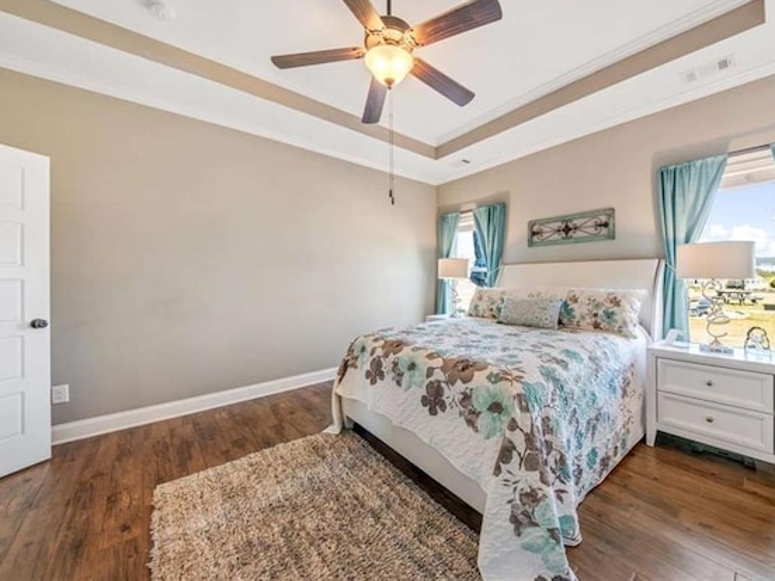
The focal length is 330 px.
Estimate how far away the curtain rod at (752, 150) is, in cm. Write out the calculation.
Edge pixels: (728, 155), (770, 145)
Physical span: about 32.3 cm
Apparent span = sqrt((770 - 728)^2 + (155 - 145)^2) = 43 px
Distance = focal length * physical span / apparent span = 330 * 32.3 / 43 = 247.9 cm
